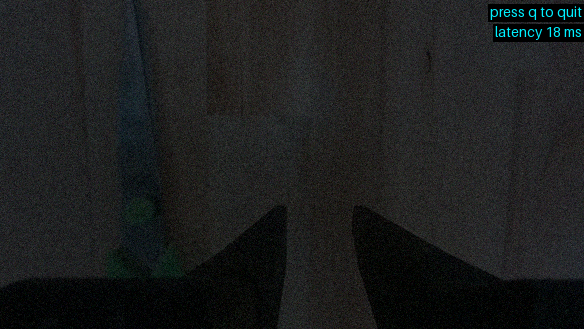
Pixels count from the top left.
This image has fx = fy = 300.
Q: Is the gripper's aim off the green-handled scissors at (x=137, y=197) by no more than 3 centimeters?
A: Nope
